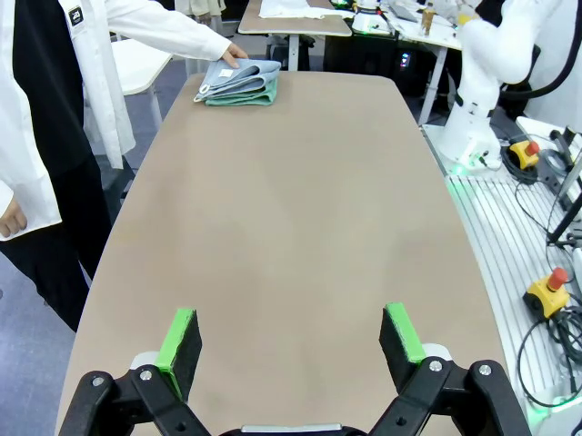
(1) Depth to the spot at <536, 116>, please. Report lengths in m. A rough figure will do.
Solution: 2.39
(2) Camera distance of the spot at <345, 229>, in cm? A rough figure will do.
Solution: 51
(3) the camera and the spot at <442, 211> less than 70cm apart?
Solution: yes
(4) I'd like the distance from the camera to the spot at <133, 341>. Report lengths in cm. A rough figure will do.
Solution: 38
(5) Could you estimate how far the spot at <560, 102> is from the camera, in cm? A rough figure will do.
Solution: 197
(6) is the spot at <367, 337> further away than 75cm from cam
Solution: no
